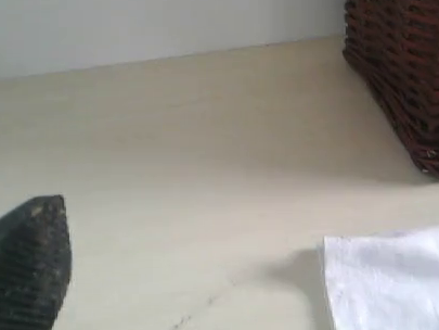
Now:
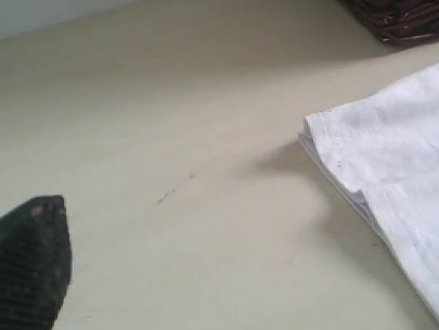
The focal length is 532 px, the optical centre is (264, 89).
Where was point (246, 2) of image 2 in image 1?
[283, 83]
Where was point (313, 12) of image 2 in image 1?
[351, 112]
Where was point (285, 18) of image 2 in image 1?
[322, 114]
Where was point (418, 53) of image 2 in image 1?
out of view
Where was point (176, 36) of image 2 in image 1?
[208, 111]
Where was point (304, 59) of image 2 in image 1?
[338, 173]
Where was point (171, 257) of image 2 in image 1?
out of view
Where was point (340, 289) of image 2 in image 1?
out of view
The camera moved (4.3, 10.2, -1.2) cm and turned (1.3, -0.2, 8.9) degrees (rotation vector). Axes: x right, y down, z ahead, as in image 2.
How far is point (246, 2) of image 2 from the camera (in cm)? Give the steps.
Match in image 1: (283, 83)
Lens distortion: small
Without the rotation = (283, 83) rotated by (-1.3, 0.2, -8.9) degrees = (285, 92)
Disparity in y = 92 - 2 = 90 px
Pixels from centre = 92 - 89 = 3 px
Depth = (focal length * move down - pixels from centre * move ahead) / disparity = (532 * 10.2 - 3 * (-1.2)) / 90 = (5426.4 - (-3.6)) / 90 = 5430 / 90 = 60.3 cm
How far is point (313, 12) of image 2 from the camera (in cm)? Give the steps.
Match in image 1: (351, 112)
Lens distortion: small
Without the rotation = (351, 112) rotated by (-1.3, 0.2, -8.9) degrees = (356, 110)
Disparity in y = 110 - 12 = 98 px
Pixels from centre = 110 - 89 = 21 px
Depth = (focal length * move down - pixels from centre * move ahead) / disparity = (532 * 10.2 - 21 * (-1.2)) / 98 = (5426.4 - (-25.2)) / 98 = 5451.6 / 98 = 55.6 cm
